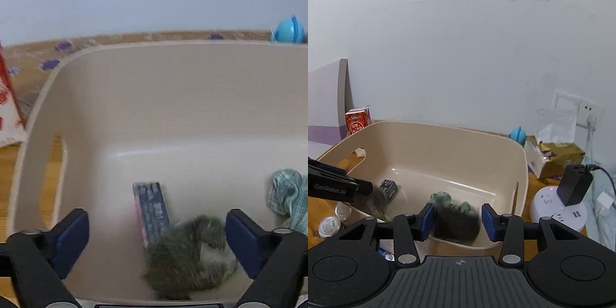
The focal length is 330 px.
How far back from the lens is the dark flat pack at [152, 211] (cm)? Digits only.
25.2
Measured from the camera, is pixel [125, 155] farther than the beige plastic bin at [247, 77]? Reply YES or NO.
YES
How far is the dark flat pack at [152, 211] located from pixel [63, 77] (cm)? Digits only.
12.3
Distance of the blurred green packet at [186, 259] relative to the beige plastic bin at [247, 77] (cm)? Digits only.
16.2
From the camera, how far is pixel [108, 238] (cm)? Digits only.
26.5
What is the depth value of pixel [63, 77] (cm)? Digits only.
23.5
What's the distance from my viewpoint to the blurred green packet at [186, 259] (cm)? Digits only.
22.3
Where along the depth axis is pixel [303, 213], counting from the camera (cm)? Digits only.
23.9
